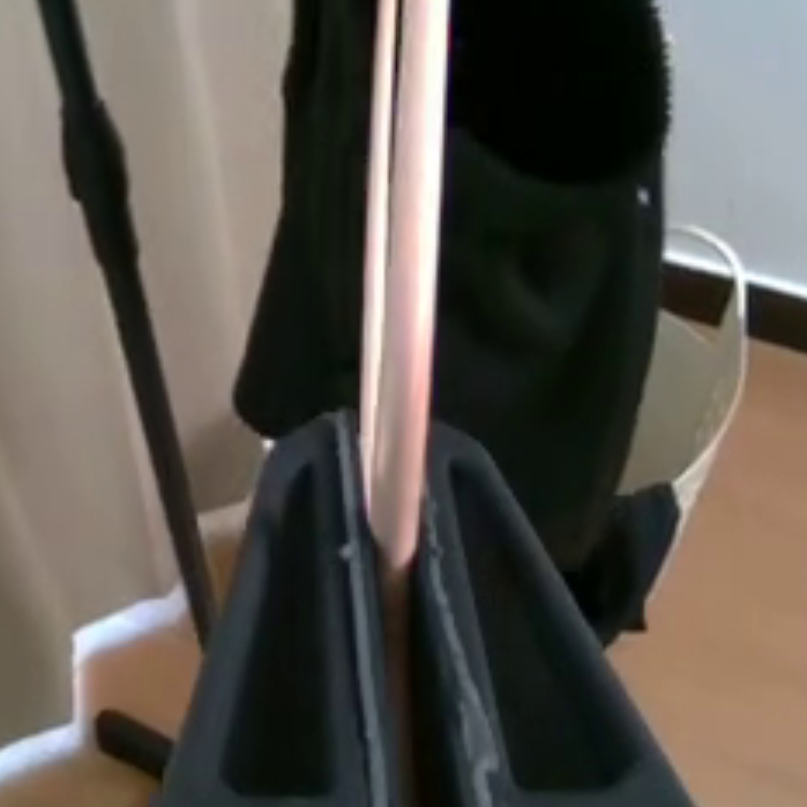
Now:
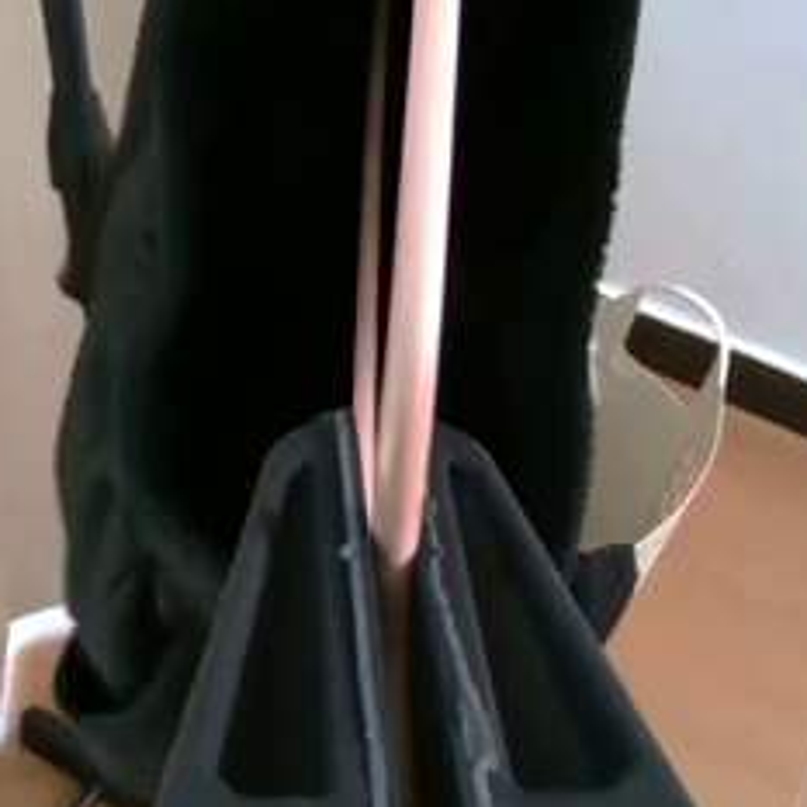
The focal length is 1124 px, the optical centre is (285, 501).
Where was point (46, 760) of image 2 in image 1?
[128, 763]
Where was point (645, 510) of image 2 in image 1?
[680, 449]
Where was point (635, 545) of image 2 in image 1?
[673, 483]
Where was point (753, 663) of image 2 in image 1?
[806, 589]
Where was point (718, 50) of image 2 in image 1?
out of view
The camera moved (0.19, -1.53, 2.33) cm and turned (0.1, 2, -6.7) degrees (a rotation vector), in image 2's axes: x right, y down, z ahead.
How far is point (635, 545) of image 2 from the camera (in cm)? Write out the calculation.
Same point in image 1: (673, 483)
Lens distortion: small
With the camera's turn undone = (673, 483) rotated by (-0.1, -2, 6.7) degrees = (629, 528)
Shift in y = 528 - 545 = -17 px
Pixels from centre = 528 - 501 = 27 px
Depth = (focal length · move down - pixels from centre · move ahead) / shift = (1124 · (-1.53) - 27 · 2.33) / (-17) = (-1719.72 - 62.91) / (-17) = -1782.63 / (-17) = 104.9 cm
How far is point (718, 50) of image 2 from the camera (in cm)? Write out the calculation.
Same point in image 1: out of view, so can't triangulate
Depth ≈ 140.9 cm
